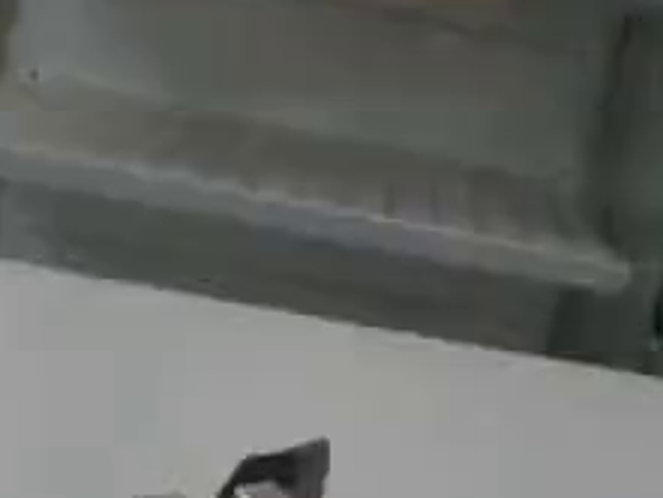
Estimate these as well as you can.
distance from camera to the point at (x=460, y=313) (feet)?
Roughly 5.2 feet
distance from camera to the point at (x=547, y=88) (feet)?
Roughly 4.9 feet
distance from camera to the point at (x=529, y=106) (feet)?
Roughly 4.9 feet
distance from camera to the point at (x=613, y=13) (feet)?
Roughly 4.8 feet
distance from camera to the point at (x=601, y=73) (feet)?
Roughly 4.8 feet
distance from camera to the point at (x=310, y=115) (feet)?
Roughly 5.1 feet
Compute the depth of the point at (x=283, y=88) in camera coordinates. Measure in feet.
Roughly 5.1 feet
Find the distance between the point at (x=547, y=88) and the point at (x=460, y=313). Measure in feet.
Roughly 1.2 feet
